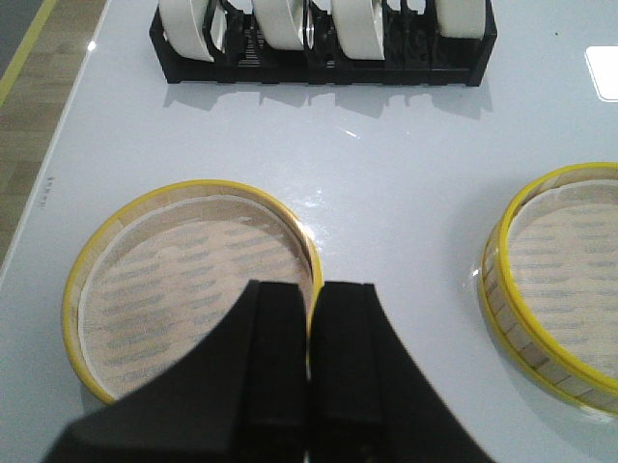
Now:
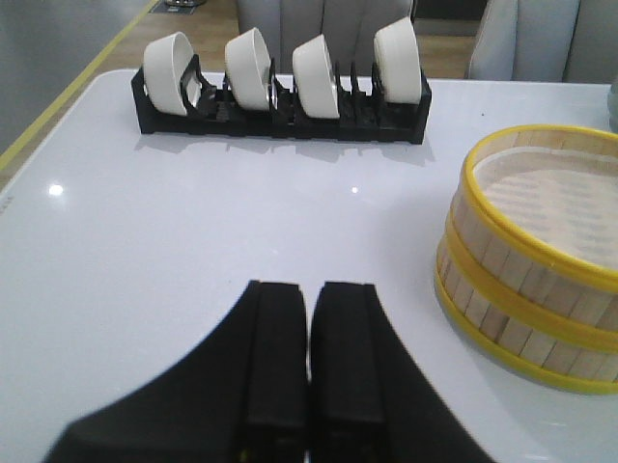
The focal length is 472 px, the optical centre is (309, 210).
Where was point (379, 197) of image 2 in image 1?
[426, 166]
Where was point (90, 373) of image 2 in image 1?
hidden
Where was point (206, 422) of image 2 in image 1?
on the gripper
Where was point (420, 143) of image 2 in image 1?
[478, 85]
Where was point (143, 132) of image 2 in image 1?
[169, 82]
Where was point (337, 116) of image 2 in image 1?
[382, 57]
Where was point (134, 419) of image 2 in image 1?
on the gripper
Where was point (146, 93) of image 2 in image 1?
[166, 39]
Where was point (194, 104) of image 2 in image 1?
[220, 45]
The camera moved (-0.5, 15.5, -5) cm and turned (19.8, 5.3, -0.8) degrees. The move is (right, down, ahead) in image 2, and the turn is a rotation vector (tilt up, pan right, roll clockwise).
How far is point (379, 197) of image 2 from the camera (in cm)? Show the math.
Same point in image 1: (426, 166)
Lens distortion: small
With the camera's turn undone = (426, 166) rotated by (-19.8, -5.3, 0.8) degrees = (382, 333)
Disparity in y = 333 - 197 = 136 px
Pixels from centre = 333 - 210 = 123 px
Depth = (focal length · move down - pixels from centre · move ahead) / disparity = (472 · 15.5 - 123 · (-5)) / 136 = (7316 - (-615)) / 136 = 7931 / 136 = 58.3 cm
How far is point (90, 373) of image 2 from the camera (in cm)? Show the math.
Same point in image 1: hidden, so can't triangulate
Depth by eye ≈ 38.0 cm
